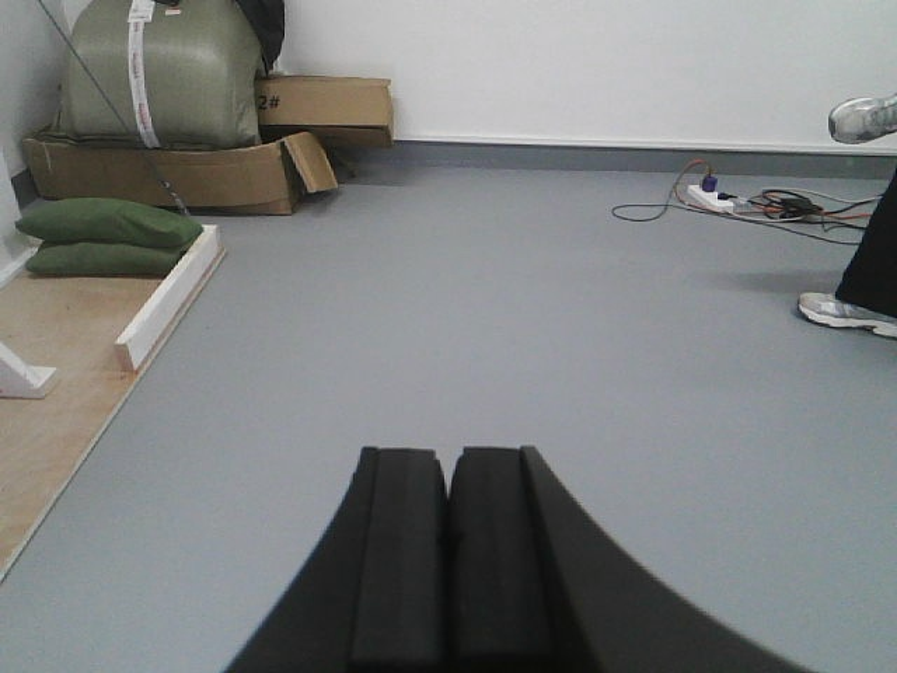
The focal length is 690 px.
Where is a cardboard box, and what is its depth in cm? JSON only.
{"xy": [346, 111], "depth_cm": 253.0}
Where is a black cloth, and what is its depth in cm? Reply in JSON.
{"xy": [866, 286], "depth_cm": 183.2}
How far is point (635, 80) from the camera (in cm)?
271.8
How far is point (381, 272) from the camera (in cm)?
210.6
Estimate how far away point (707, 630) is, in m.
0.090
